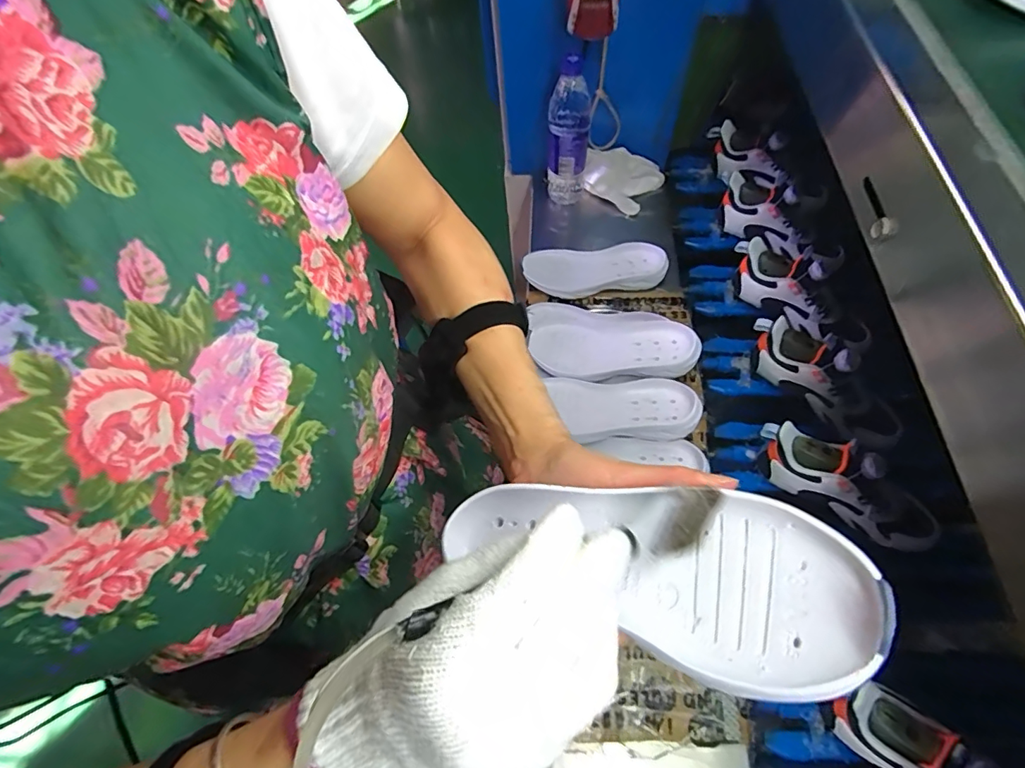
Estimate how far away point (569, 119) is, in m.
0.742
